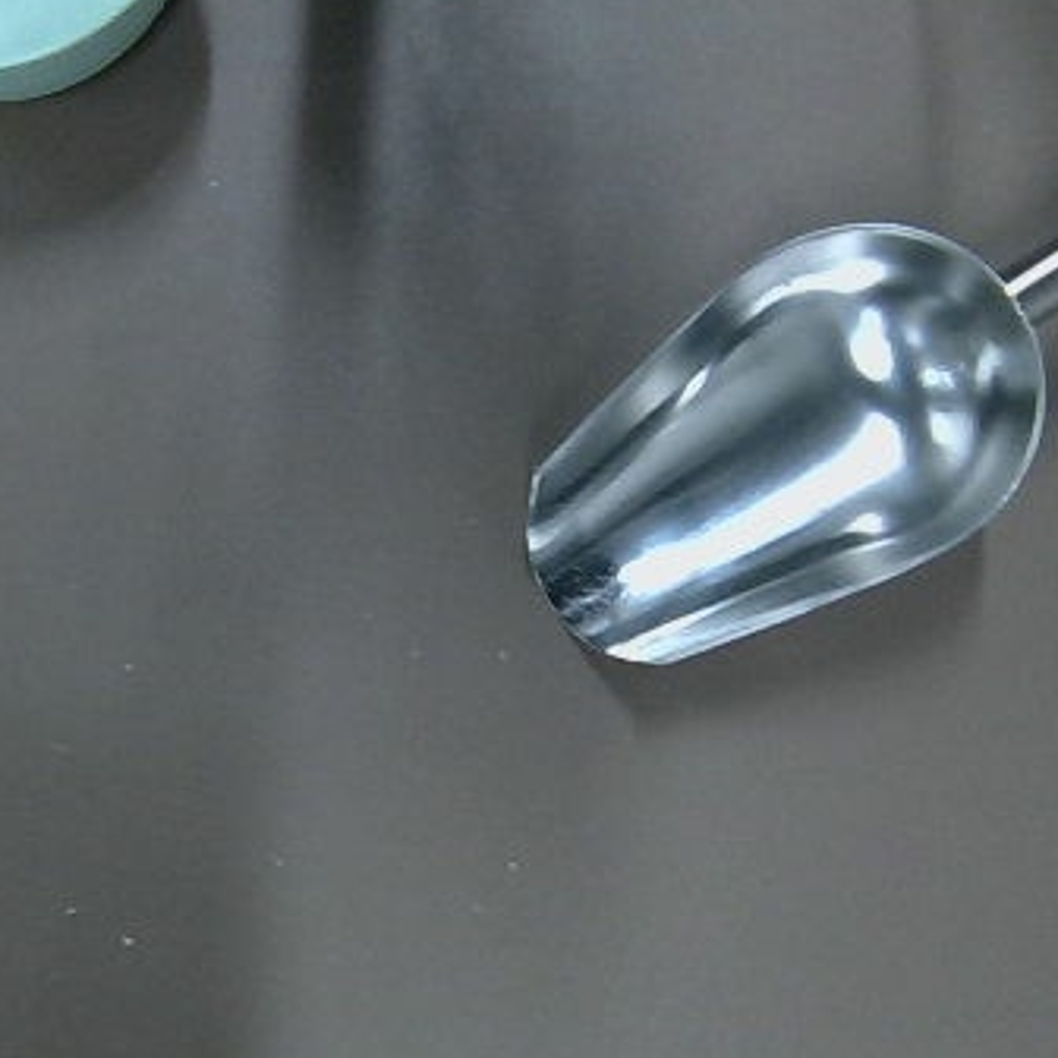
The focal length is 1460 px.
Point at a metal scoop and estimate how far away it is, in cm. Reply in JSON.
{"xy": [836, 423], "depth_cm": 41.3}
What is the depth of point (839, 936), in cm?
42.8
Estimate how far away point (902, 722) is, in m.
0.43
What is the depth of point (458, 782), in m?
0.44
